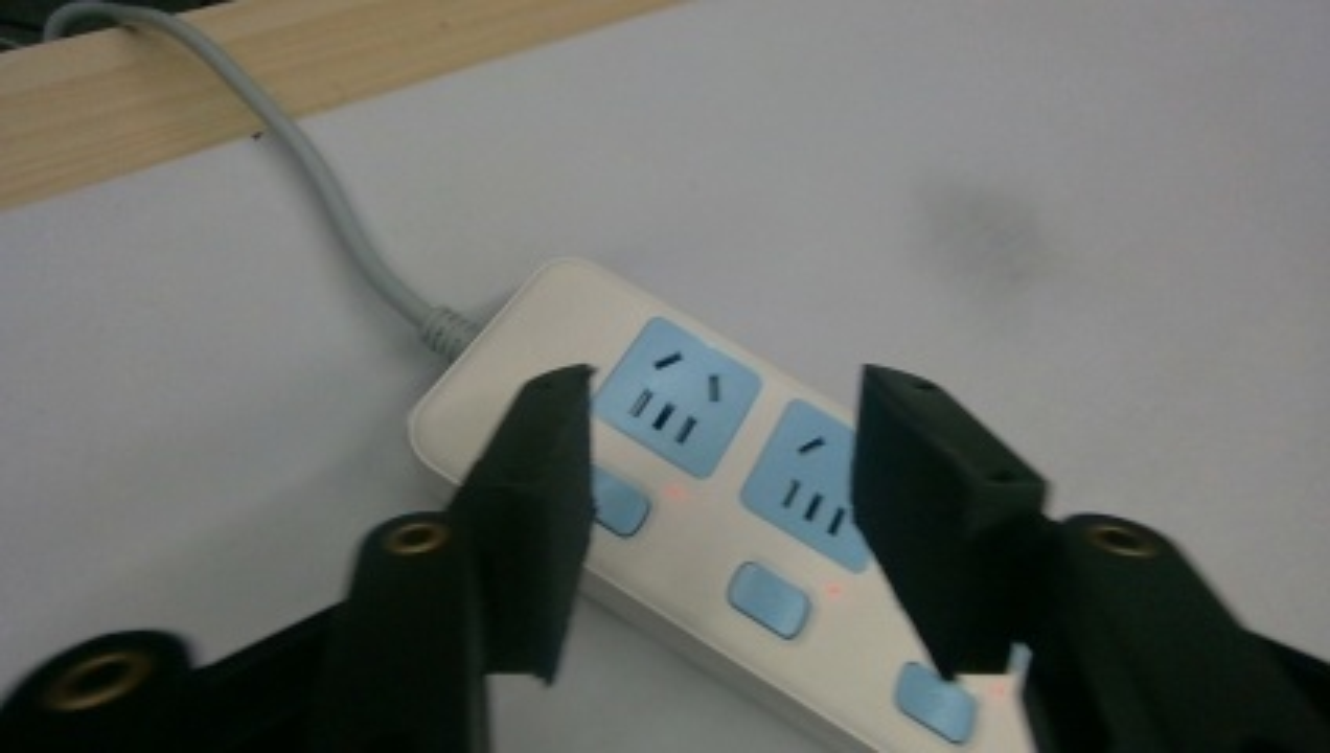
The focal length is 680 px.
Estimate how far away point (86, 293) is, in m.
0.19
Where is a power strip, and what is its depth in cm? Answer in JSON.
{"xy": [732, 566], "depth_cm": 15.4}
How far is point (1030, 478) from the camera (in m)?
0.07
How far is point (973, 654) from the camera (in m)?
0.08
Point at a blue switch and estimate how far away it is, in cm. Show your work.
Pixel: (770, 600)
Opposite edges: (735, 578), (804, 622)
Apparent size = √((804 − 735)² + (622 − 578)²) = 82 px
Actual size ≈ 1.8 cm
Depth = focal length × actual size / apparent size = 680 × 1.8 / 82 = 14.9 cm
